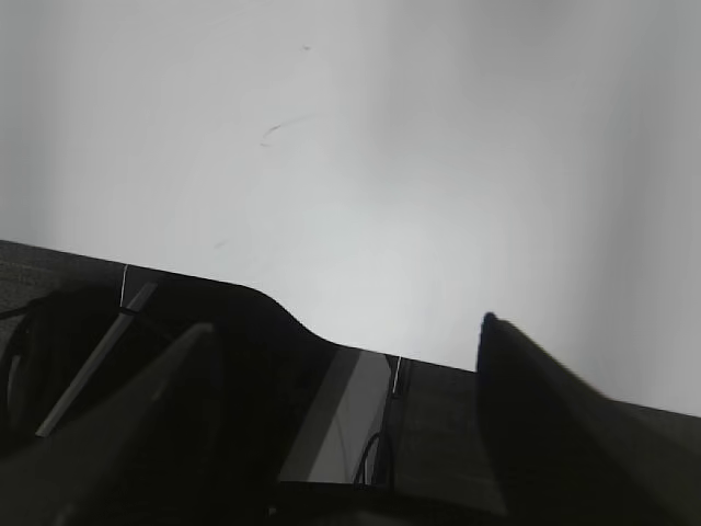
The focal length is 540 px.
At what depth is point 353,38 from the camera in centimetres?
29.4

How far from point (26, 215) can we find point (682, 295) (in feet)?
1.274

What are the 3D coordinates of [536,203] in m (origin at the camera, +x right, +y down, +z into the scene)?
(0.100, -0.022, 0.294)

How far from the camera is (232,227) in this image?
32.3 cm

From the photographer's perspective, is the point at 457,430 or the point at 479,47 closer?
the point at 479,47

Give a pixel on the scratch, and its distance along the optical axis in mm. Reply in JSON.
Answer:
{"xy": [272, 129], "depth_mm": 309}

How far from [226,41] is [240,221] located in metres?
0.103

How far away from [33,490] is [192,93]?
0.920ft

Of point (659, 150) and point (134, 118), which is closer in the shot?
point (659, 150)

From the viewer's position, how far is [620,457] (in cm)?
7.0

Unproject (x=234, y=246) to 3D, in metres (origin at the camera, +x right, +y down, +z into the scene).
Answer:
(-0.071, 0.002, 0.324)

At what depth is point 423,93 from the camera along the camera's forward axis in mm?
293

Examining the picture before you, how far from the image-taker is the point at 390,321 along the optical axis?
1.040 ft

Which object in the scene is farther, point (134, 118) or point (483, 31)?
point (134, 118)

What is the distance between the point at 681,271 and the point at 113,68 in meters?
0.337

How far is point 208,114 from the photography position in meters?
0.314

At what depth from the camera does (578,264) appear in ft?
0.969

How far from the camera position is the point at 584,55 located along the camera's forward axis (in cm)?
27.8
